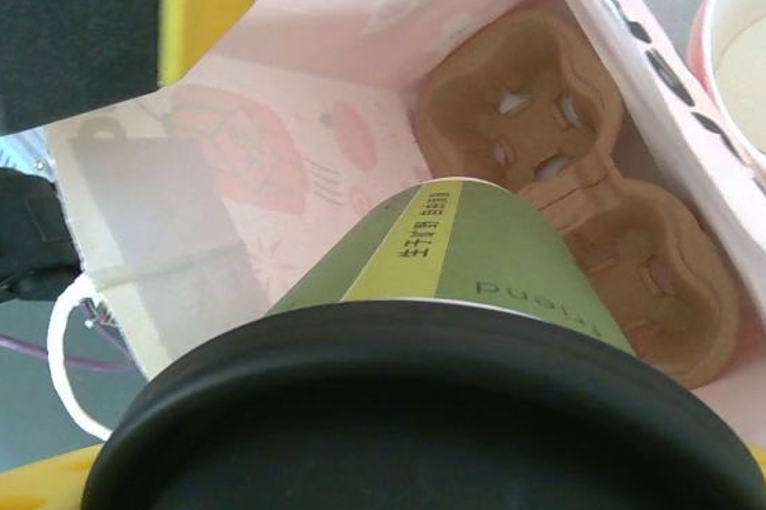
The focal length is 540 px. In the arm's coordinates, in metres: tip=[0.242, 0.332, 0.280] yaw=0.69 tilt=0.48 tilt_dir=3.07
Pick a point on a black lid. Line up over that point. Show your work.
Black lid: at (425, 462)
Where the gripper would land: (557, 258)
Error right in the picture ≈ 0.014 m (measured in the arm's xy plane; from this camera angle, the point appears left of the landing spot)
Error up in the picture ≈ 0.021 m (measured in the arm's xy plane; from this camera angle, the point appears below the landing spot)
Picture right, in the arm's axes = (cos(yaw), sin(yaw)) = (cos(0.69), sin(0.69)) = (0.771, 0.637)
Picture up, in the arm's axes = (-sin(yaw), cos(yaw)) = (-0.637, 0.771)
Move = error right · picture right + error up · picture up = 0.014 · (0.771, 0.637) + 0.021 · (-0.637, 0.771) = (-0.003, 0.025) m
Goal = tip + move = (0.242, 0.332) + (-0.003, 0.025) = (0.239, 0.357) m
Length of the move = √((-0.003)² + 0.025²) = 0.025 m
Lined up already (within 0.02 m)? 0.025 ≥ 0.02, so no
